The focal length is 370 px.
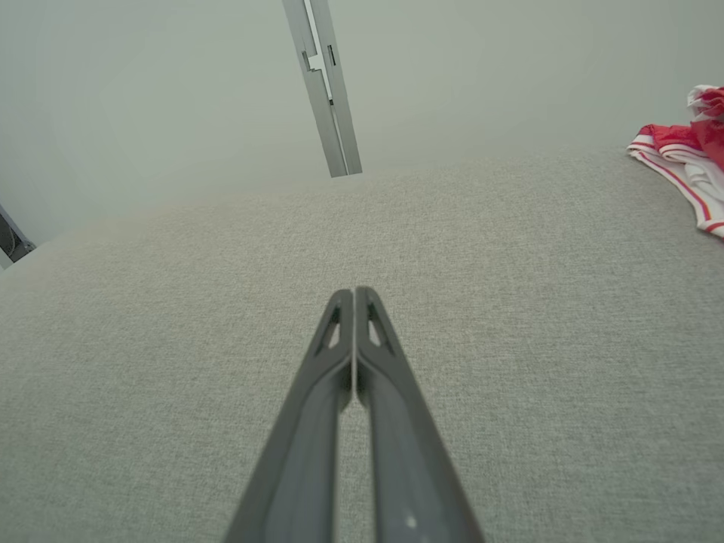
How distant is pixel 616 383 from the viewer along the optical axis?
0.625 feet

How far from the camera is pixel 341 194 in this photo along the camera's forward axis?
0.433m

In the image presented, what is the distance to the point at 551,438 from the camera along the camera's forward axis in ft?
0.585

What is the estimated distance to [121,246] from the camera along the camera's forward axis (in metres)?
0.453

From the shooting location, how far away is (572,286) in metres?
0.244

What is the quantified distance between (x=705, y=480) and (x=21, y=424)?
405mm

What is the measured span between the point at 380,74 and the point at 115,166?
0.698m

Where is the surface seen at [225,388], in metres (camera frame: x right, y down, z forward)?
(-0.088, 0.076, 0.236)

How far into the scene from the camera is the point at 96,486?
0.682 ft

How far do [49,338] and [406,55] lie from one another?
69.8 centimetres

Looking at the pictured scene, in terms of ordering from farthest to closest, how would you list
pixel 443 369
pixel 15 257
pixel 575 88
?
1. pixel 15 257
2. pixel 575 88
3. pixel 443 369

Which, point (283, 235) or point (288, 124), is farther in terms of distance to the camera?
point (288, 124)

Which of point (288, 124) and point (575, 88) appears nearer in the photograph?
point (575, 88)

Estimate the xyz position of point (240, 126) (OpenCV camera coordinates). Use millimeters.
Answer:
(-267, -321, 809)

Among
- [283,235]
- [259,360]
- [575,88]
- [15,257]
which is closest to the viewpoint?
[259,360]

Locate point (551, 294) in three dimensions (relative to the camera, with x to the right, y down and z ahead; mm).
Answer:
(119, 15, 242)

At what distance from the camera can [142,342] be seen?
286mm

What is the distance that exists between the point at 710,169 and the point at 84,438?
498 millimetres

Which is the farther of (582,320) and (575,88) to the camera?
(575,88)

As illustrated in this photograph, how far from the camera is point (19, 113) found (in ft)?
2.771

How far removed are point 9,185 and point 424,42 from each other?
1.172 m

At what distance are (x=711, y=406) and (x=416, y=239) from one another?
0.667 ft

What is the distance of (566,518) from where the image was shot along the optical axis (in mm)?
156
